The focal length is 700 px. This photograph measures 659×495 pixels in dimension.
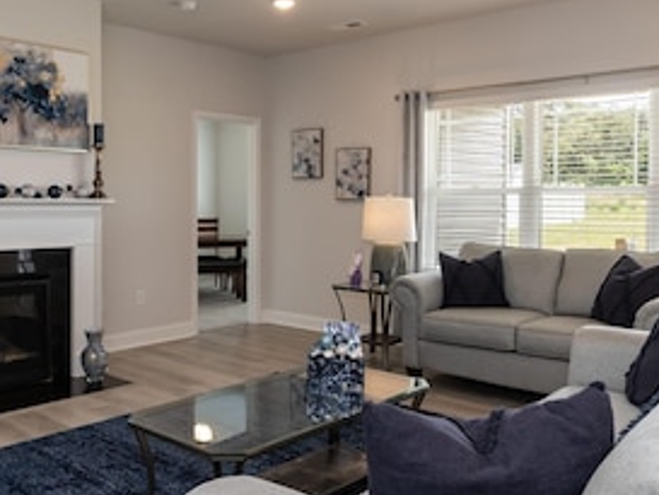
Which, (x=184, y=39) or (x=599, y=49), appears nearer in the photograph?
(x=599, y=49)

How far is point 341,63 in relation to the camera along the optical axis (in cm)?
630

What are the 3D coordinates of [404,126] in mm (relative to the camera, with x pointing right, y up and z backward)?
(613, 1014, -5818)

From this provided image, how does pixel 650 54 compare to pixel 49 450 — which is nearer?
pixel 49 450

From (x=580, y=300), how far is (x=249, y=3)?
3.06 metres

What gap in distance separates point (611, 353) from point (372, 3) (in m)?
3.15

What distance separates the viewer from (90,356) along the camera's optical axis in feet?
14.9

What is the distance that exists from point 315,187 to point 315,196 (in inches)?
3.6

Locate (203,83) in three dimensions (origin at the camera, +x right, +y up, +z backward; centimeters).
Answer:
(-115, 150, -627)

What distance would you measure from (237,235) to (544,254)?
5.85 meters

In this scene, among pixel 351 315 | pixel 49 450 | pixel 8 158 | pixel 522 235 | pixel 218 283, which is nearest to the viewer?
pixel 49 450

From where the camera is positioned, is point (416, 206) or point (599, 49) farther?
point (416, 206)

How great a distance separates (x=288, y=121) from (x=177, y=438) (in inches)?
189

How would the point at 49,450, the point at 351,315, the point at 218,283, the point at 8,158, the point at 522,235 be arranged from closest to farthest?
the point at 49,450 → the point at 8,158 → the point at 522,235 → the point at 351,315 → the point at 218,283

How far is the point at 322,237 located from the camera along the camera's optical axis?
6542 millimetres

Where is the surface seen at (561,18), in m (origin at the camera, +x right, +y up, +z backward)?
(1.65, 1.65, -5.01)

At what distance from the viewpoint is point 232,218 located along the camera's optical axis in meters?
9.96

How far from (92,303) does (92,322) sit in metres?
0.13

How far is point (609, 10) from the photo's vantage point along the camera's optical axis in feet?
15.7

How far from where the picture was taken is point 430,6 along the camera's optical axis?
5115 millimetres

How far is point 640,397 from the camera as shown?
2599mm

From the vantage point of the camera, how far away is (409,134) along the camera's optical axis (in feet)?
18.9

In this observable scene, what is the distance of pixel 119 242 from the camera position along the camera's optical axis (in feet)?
18.5
